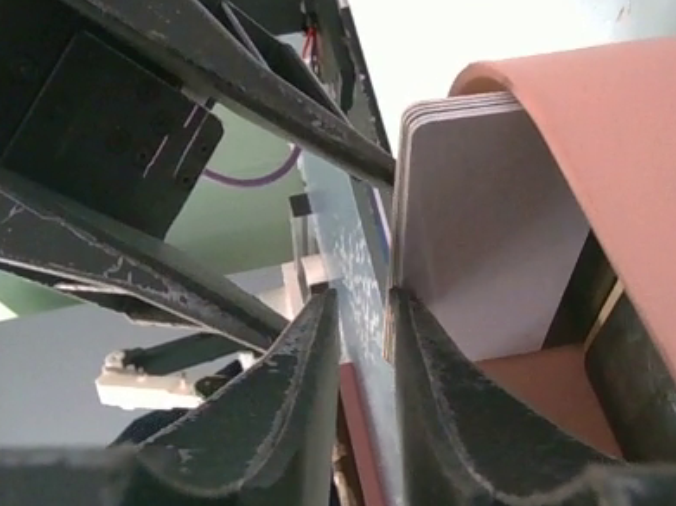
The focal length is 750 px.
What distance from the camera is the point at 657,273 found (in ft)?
0.275

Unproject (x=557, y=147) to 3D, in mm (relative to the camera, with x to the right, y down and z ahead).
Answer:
(29, -14, 96)

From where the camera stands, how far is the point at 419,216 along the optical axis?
0.138 m

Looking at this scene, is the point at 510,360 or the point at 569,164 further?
the point at 510,360

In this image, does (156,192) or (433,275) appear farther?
(156,192)

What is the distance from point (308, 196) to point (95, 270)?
80.0 cm

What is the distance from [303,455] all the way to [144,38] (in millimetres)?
106

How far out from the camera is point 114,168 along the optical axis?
19.7cm

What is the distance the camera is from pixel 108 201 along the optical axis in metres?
0.199

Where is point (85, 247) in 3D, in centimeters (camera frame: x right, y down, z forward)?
(-5.1, -0.1, 15.3)

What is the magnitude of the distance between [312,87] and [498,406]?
0.125 meters

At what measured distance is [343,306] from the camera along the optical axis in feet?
2.619

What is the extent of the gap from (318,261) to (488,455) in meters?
0.926

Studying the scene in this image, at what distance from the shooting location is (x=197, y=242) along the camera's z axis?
2.143 meters

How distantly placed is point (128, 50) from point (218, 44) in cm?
4.3

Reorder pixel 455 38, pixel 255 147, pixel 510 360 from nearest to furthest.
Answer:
pixel 510 360 < pixel 455 38 < pixel 255 147

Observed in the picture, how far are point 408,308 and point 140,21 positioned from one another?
3.20 inches

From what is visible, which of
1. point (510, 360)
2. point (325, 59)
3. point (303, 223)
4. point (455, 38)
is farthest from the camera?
point (303, 223)

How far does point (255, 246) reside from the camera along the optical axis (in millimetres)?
2215

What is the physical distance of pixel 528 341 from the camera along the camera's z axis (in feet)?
0.599

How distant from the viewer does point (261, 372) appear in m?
0.102

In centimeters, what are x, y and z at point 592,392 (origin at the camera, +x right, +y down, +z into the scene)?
(6.3, 3.5, 18.4)

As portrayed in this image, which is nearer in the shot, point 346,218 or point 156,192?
point 156,192
